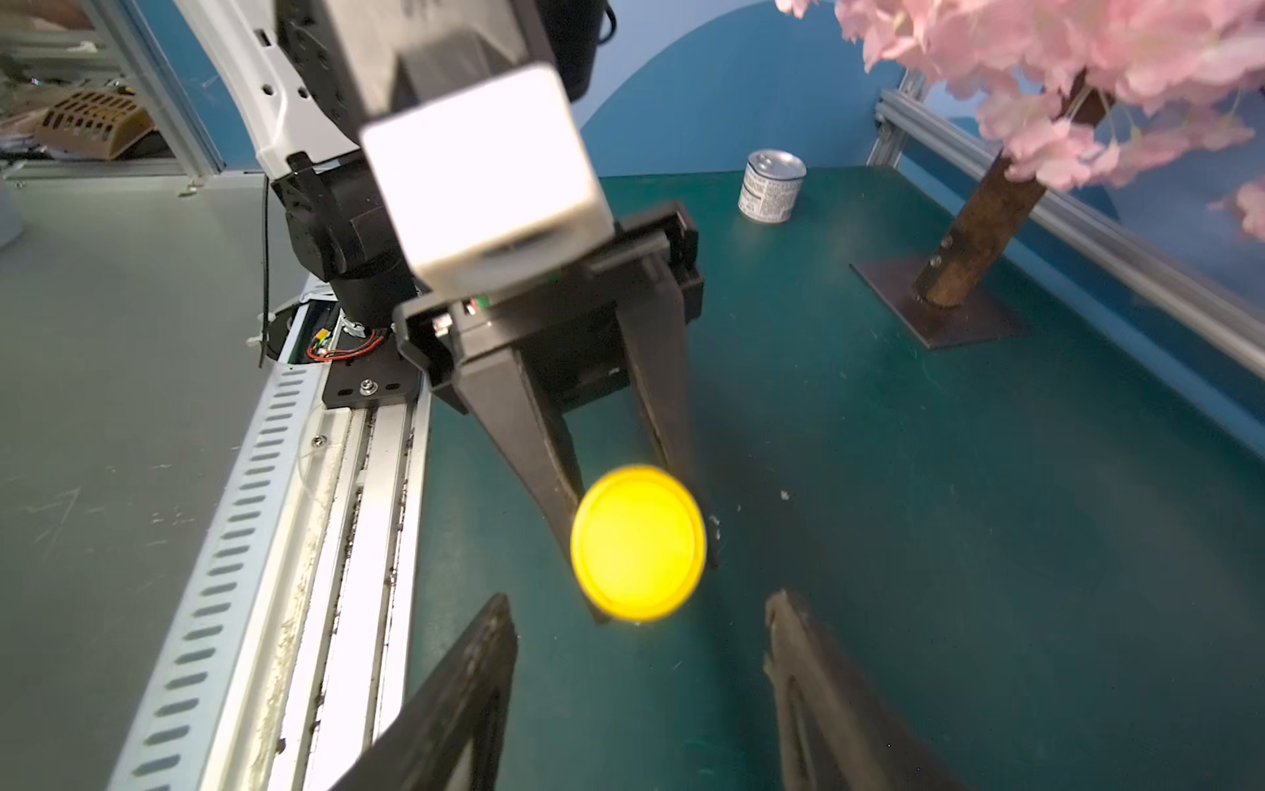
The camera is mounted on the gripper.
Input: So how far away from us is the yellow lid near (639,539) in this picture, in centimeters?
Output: Approximately 10.7 cm.
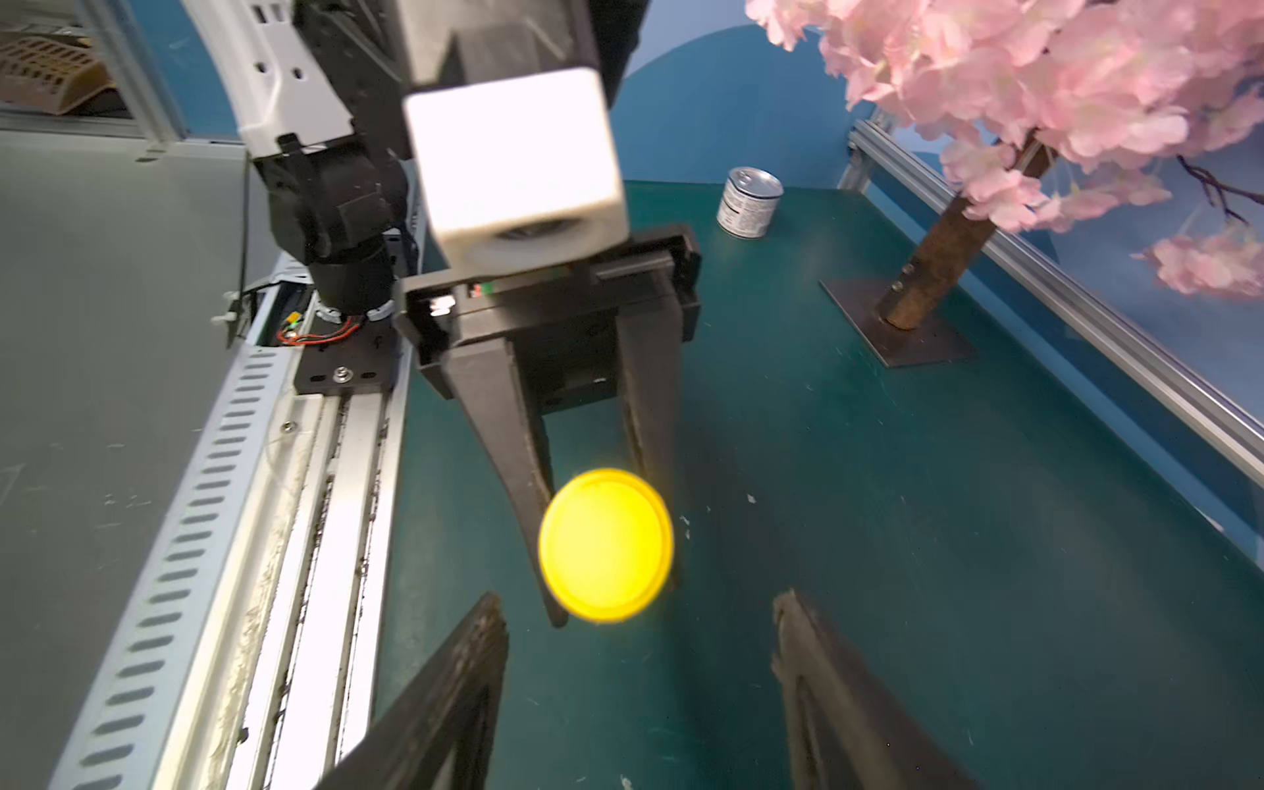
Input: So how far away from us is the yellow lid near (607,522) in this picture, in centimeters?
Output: Approximately 10.7 cm.
